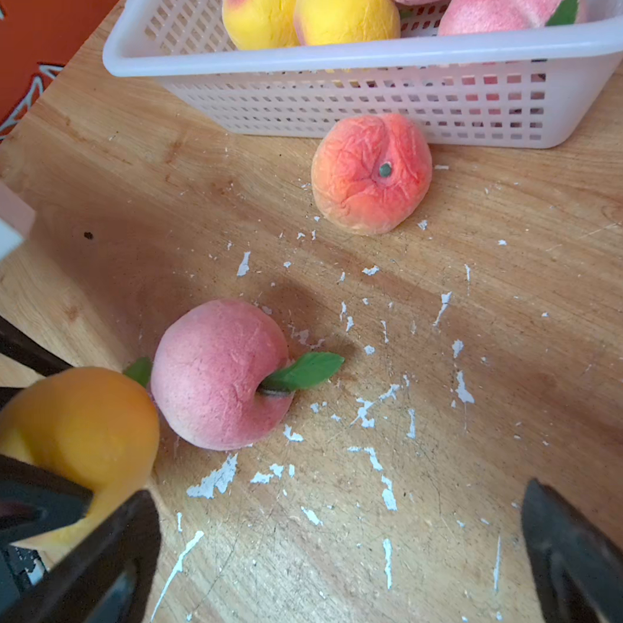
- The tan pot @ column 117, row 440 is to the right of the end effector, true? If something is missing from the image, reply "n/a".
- n/a
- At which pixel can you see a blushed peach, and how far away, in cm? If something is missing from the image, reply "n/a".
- column 371, row 174, 21.9 centimetres
